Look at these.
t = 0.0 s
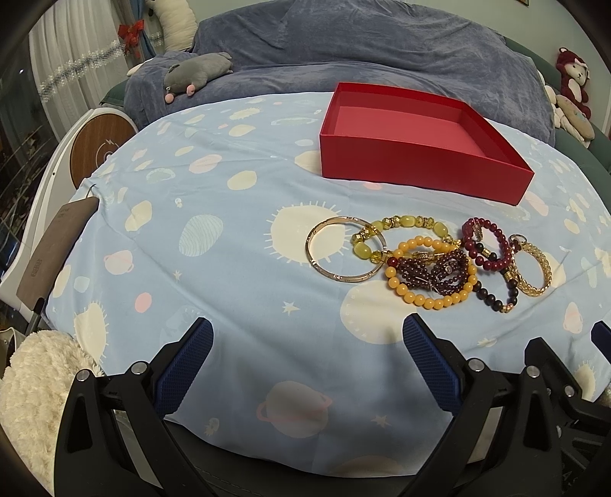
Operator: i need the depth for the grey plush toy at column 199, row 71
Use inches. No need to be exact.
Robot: Approximately 32 inches
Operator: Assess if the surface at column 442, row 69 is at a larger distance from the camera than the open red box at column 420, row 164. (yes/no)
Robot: Yes
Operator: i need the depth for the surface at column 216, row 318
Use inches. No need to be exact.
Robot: Approximately 6 inches
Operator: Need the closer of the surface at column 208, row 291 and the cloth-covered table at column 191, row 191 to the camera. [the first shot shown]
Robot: The surface at column 208, row 291
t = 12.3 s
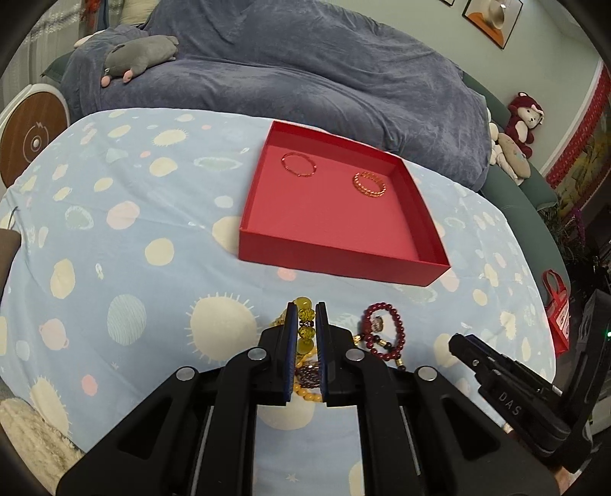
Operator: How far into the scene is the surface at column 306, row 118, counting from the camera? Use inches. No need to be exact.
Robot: Approximately 31 inches
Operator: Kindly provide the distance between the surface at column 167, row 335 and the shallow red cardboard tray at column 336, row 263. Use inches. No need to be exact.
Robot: Approximately 7 inches
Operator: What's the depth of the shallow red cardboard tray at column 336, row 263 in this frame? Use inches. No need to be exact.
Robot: Approximately 9 inches
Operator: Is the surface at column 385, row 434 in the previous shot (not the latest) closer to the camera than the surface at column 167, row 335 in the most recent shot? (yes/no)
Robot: Yes
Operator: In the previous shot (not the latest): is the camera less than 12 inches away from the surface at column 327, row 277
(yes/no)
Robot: Yes
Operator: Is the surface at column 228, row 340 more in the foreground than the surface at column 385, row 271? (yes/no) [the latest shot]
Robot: Yes
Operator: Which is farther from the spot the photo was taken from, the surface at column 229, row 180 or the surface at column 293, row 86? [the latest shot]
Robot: The surface at column 293, row 86
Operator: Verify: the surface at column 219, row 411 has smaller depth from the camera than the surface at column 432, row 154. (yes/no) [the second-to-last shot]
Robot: Yes
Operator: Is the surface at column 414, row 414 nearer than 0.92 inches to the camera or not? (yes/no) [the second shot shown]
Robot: No
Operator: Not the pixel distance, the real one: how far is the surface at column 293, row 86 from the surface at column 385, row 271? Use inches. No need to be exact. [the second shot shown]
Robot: Approximately 33 inches
